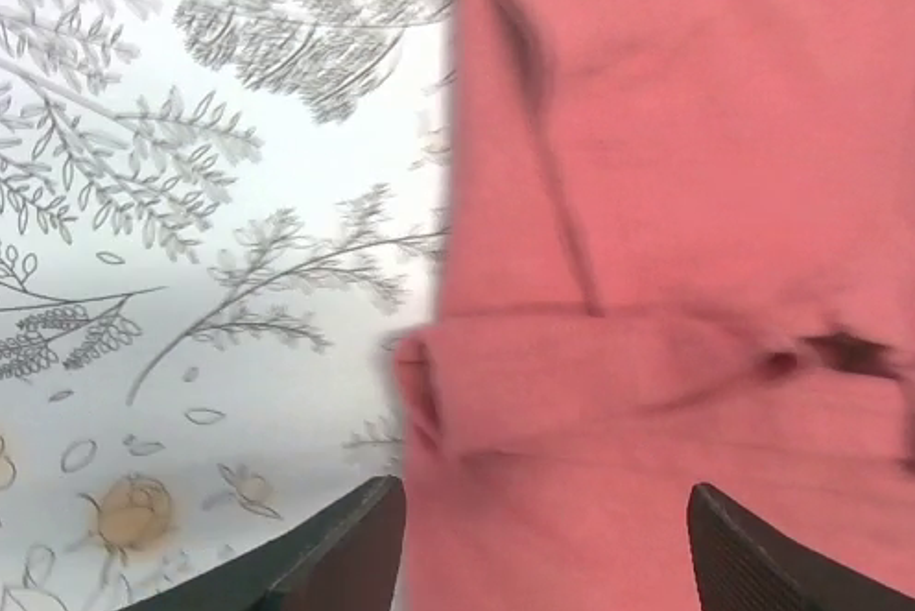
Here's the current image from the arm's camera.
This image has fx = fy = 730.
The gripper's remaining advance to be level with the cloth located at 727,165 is 12.9 cm.
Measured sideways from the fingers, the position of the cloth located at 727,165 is 5.9 cm to the right.
